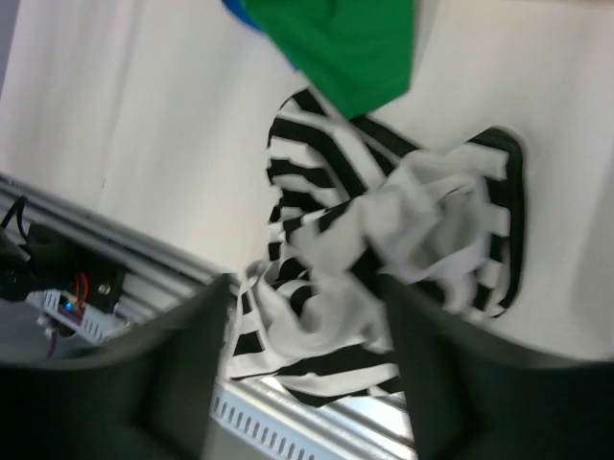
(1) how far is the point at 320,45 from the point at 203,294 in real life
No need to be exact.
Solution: 0.29 m.
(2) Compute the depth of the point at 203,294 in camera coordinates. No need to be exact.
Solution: 0.12 m.
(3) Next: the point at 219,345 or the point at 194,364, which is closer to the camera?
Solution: The point at 194,364.
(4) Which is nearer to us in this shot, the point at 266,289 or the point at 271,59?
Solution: The point at 266,289.
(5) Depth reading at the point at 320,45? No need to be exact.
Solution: 0.34 m.
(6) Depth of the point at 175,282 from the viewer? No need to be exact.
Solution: 0.45 m.
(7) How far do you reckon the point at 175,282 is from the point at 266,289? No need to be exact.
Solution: 0.18 m.
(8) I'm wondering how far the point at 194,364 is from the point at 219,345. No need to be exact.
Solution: 0.03 m.
